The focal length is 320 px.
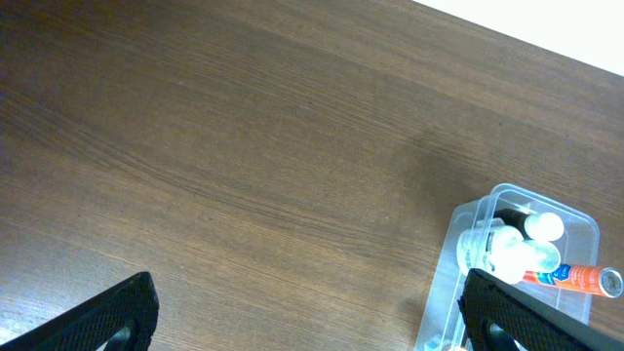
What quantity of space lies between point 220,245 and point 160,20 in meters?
0.35

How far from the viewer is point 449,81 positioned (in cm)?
50.0

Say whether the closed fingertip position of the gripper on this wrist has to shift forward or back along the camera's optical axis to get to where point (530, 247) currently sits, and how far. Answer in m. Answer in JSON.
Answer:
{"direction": "forward", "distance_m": 0.226}

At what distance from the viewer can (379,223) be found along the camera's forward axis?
0.44m

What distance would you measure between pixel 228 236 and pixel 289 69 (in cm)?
25.8

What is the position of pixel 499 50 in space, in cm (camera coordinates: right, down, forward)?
(31.1, -21.0, 52.3)

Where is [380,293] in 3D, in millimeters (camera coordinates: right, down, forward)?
(89, 155, 416)

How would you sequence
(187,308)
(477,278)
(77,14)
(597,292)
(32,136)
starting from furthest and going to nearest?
(77,14) → (32,136) → (187,308) → (597,292) → (477,278)

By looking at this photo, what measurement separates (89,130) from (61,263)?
0.17 meters

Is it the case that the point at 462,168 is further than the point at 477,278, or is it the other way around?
the point at 462,168

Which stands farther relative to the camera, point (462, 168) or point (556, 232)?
point (462, 168)

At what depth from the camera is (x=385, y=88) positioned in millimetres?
485

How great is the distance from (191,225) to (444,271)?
342 millimetres

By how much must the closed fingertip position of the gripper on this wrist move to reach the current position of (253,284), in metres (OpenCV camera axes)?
(-0.075, 0.104, 0.308)

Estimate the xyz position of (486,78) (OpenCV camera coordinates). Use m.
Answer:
(0.280, -0.158, 0.508)

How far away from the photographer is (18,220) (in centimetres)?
39.1

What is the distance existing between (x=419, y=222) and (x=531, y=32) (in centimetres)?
37.4

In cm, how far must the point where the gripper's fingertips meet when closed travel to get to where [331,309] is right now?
34.1

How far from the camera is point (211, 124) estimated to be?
444 mm

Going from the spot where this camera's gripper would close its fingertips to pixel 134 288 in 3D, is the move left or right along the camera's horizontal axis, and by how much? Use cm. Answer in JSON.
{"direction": "left", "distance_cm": 4.7}

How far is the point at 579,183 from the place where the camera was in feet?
1.58

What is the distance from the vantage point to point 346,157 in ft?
1.49

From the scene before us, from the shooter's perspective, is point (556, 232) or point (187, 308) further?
point (187, 308)

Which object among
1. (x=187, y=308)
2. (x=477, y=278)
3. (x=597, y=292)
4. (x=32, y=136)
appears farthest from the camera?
(x=32, y=136)

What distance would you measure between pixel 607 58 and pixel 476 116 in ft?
0.83

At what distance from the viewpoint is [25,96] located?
0.43 m

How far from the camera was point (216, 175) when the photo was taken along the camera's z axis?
429mm
